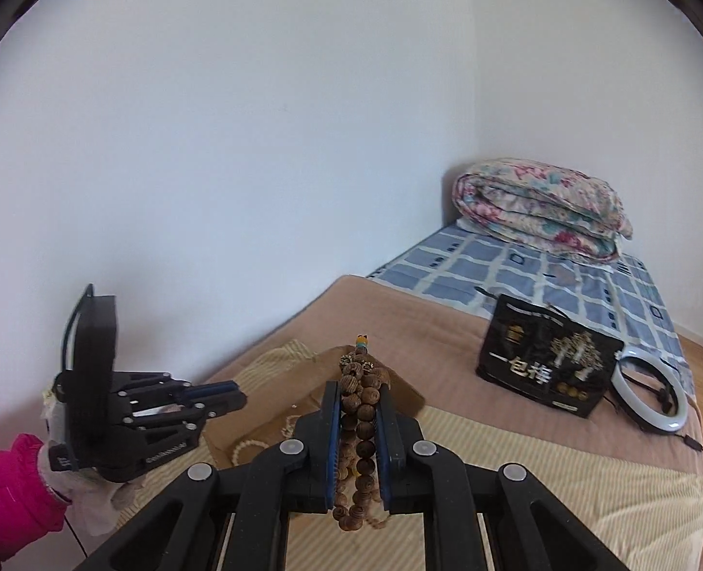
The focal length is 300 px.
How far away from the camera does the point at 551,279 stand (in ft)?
2.601

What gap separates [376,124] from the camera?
69.0 cm

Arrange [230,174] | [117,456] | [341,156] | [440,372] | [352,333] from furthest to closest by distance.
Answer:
1. [341,156]
2. [352,333]
3. [440,372]
4. [230,174]
5. [117,456]

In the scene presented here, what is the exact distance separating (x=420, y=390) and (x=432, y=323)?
0.620 feet

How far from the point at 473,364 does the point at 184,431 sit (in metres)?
0.472

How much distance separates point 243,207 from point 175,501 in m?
0.493

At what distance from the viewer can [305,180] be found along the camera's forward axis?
0.575 m

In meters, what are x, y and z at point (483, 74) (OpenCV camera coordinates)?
(0.677, -1.117, 1.149)

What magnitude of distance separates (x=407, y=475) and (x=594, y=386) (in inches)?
18.06

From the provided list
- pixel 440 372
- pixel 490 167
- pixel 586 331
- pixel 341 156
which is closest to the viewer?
pixel 586 331

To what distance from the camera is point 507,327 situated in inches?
16.56

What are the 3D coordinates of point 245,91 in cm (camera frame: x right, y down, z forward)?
(-17.4, -32.7, 39.6)

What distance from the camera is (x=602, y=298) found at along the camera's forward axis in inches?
27.16

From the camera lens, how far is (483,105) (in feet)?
4.076

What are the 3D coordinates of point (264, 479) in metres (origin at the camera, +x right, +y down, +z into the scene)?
(-0.022, 0.048, 0.060)

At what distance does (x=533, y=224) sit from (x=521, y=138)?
60.5 centimetres

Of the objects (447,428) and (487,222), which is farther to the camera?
(487,222)

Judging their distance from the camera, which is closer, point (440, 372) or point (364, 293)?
point (440, 372)

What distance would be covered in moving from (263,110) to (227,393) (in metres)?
0.454

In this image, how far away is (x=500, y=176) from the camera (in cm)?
95.8

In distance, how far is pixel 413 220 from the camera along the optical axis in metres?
1.001

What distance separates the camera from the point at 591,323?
594 mm
